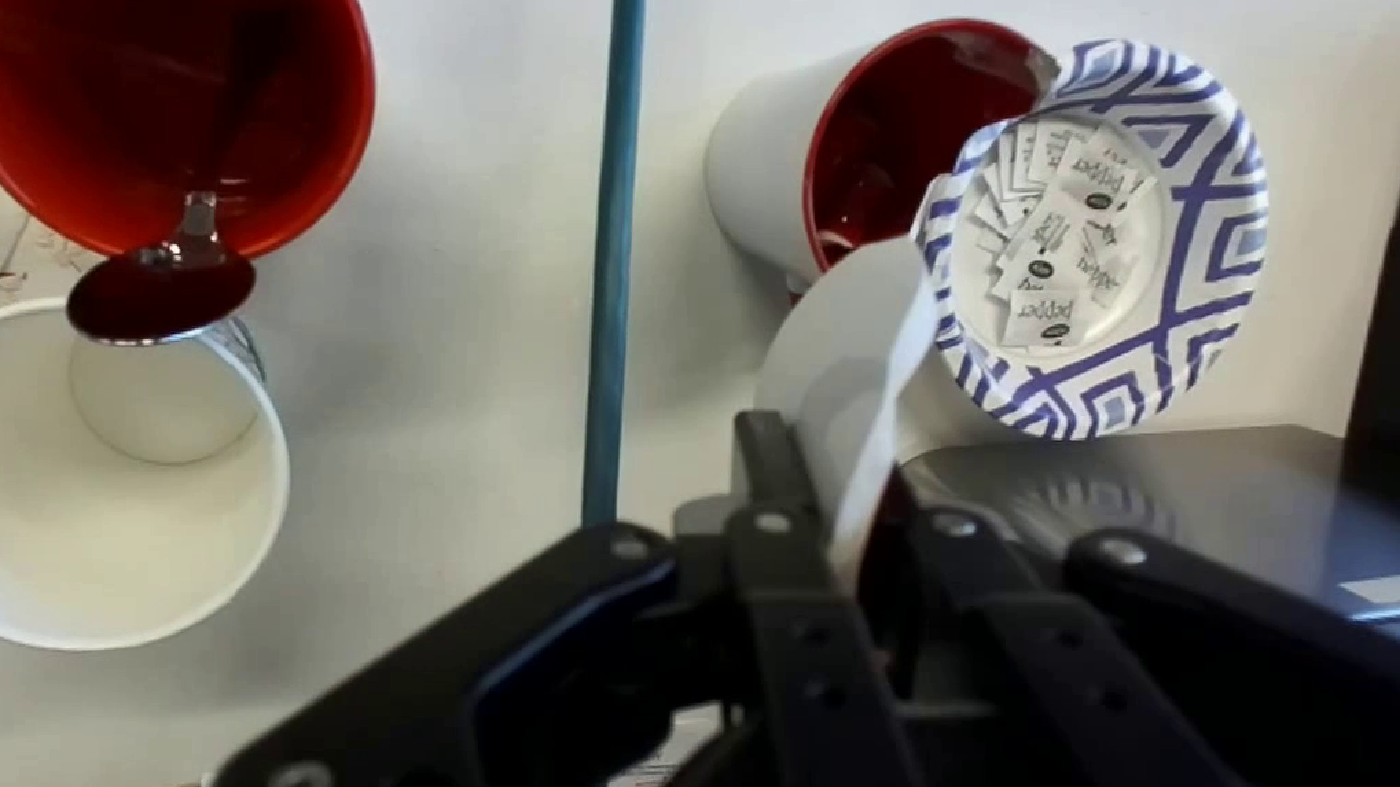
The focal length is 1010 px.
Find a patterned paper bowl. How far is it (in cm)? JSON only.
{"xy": [1070, 393], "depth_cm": 41.0}
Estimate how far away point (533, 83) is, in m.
0.352
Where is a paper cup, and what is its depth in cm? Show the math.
Pixel: (868, 143)
Endpoints: (715, 215), (1040, 50)
Apparent span = √((1040 - 715)² + (215 - 50)²) = 364 px
Real span ≈ 11.9 cm
Distance from the camera = focal length · real span / apparent span = 1010 · 11.9 / 364 = 33.0 cm
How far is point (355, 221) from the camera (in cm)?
34.8
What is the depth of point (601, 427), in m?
0.238
